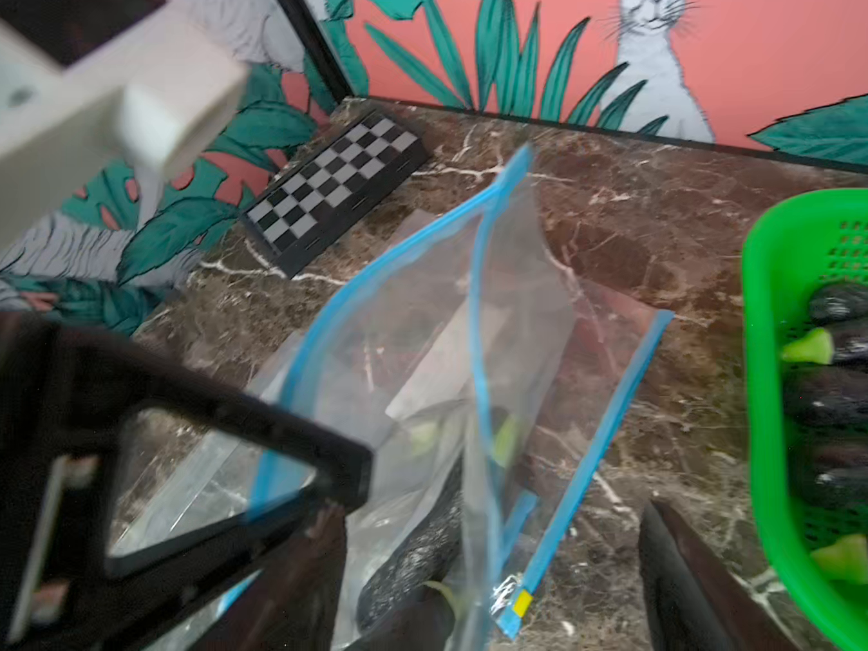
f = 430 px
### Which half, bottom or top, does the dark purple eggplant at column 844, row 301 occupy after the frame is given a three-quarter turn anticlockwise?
Bottom.

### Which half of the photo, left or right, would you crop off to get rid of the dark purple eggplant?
Right.

